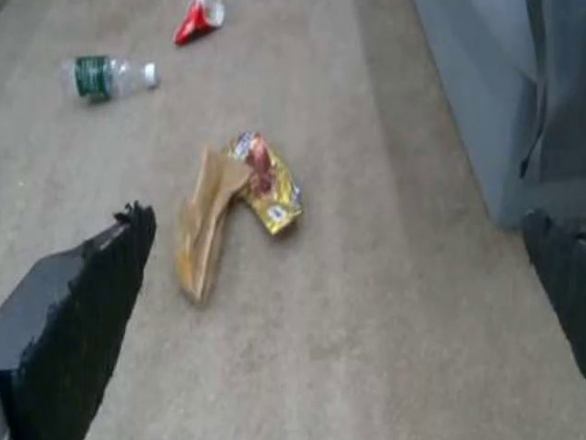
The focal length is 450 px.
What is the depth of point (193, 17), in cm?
97.1
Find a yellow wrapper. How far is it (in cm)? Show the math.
Position in the image: (271, 193)
Opposite edges: (242, 196), (284, 165)
Span in the image = sqrt((284 - 242)^2 + (196 - 165)^2) = 52 px
Actual span: about 7.5 cm
Distance = focal length * actual span / span in the image = 450 * 7.5 / 52 = 64.9 cm
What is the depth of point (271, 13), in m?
1.013
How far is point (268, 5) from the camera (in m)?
1.040
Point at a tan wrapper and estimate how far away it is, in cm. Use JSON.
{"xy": [224, 174], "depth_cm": 64.7}
